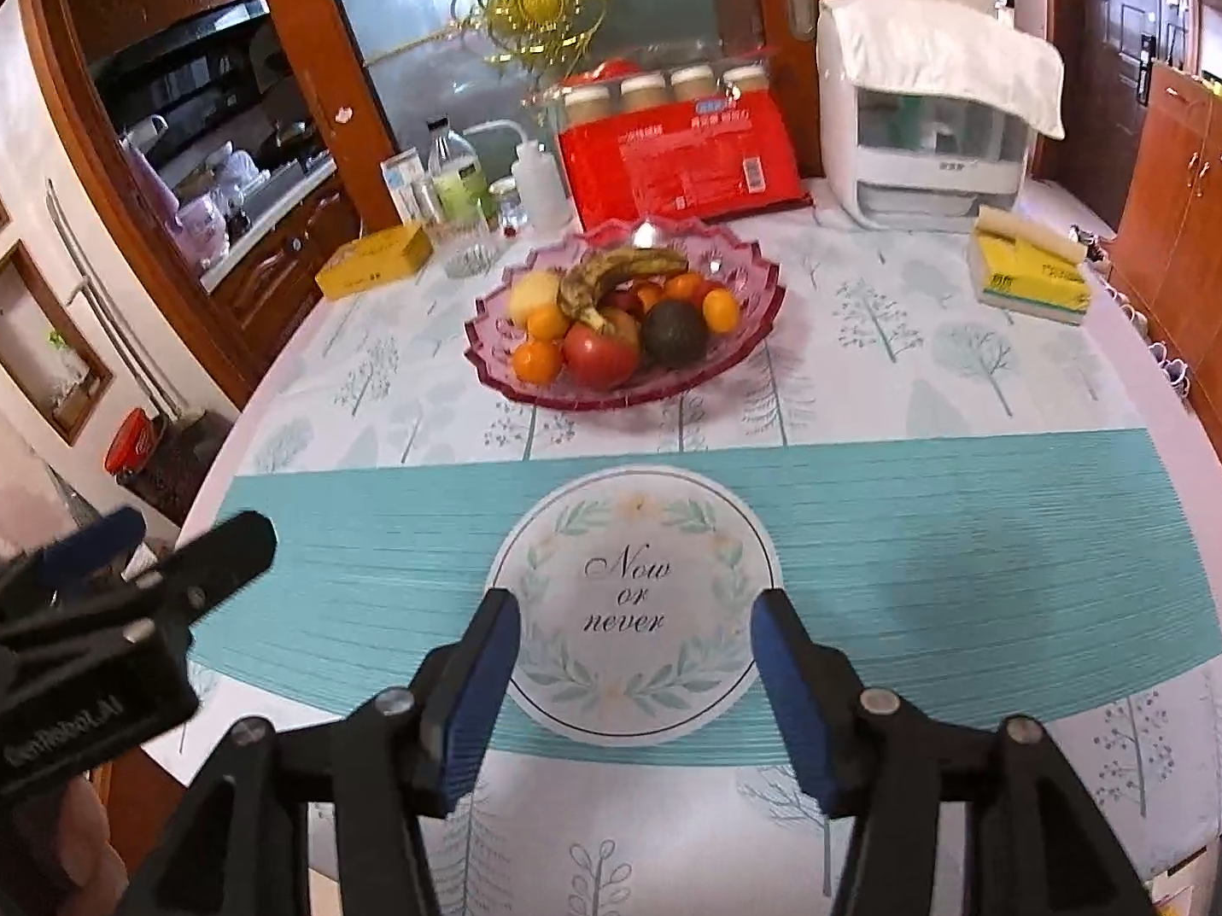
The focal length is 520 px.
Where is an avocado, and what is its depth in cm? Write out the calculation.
Pixel: (673, 328)
Opposite edges: (641, 334), (709, 334)
Apparent size = 709 - 641 = 68 px
Real size: about 5.6 cm
Depth = focal length * real size / apparent size = 520 * 5.6 / 68 = 42.8 cm
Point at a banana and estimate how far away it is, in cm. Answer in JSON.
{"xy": [601, 270], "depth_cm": 42.1}
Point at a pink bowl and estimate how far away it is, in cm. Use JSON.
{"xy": [716, 251], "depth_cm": 47.9}
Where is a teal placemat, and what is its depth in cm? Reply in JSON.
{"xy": [985, 578], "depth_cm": 29.4}
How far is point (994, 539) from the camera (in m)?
0.309
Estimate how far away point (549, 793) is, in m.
0.268
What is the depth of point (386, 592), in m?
0.374
